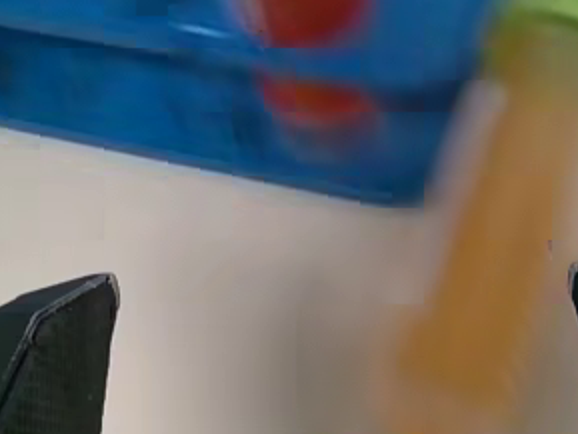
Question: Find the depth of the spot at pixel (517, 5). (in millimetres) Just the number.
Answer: 170

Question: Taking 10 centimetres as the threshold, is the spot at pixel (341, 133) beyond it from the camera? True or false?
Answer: True

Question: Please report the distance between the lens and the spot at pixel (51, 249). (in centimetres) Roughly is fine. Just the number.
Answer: 20

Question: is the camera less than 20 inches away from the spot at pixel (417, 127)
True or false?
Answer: True

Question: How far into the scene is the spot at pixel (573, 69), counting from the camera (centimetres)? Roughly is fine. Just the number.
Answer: 17

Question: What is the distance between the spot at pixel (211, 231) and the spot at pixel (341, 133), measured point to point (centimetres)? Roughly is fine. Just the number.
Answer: 4

